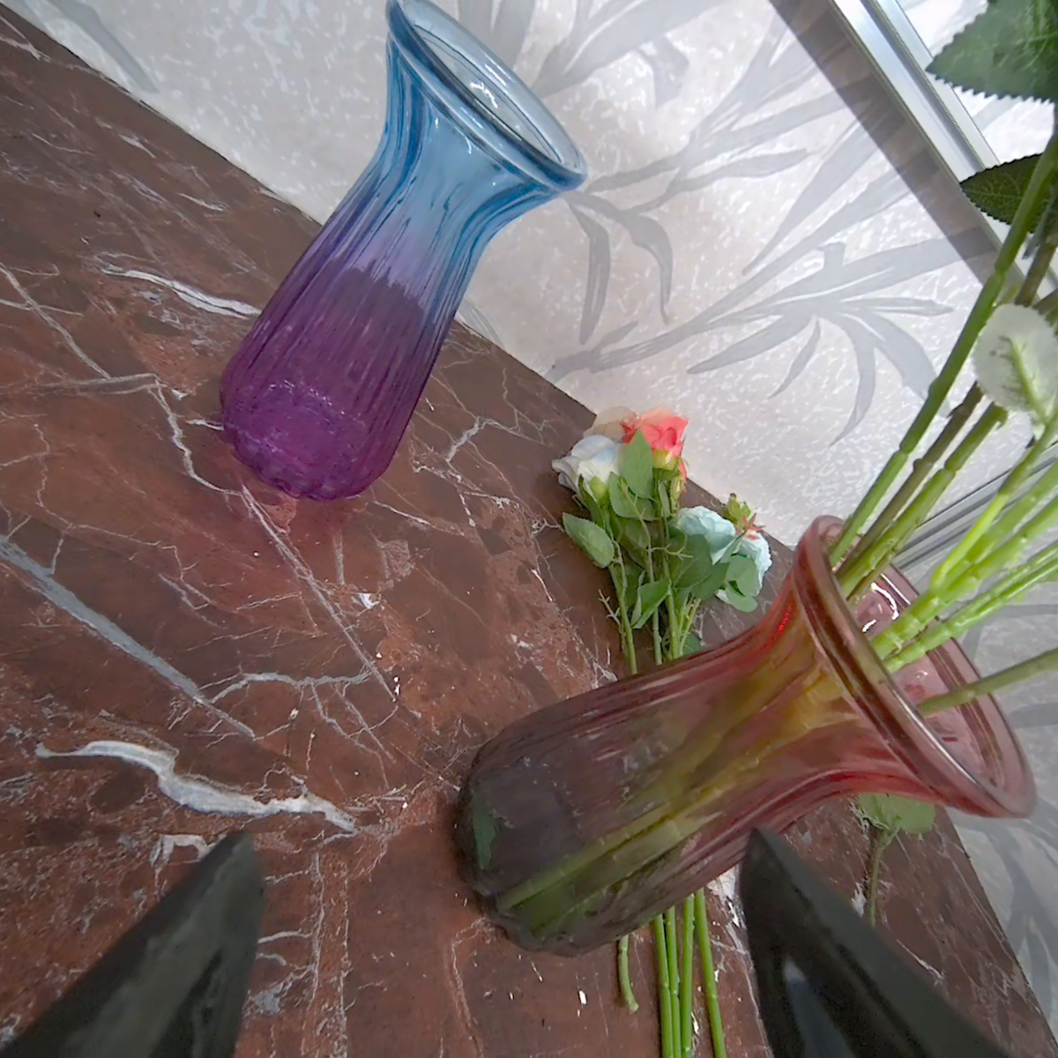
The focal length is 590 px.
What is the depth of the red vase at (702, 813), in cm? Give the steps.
Actual span ≈ 21.8 cm
Edge pixels: (514, 939), (954, 645)
Span in pixels = √((954 − 514)² + (939 − 645)²) = 529 px
Distance from the camera = focal length × actual span ÷ span in pixels = 590 × 21.8 ÷ 529 = 24.3 cm
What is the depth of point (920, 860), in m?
0.584
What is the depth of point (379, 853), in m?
0.273
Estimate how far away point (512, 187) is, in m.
0.246
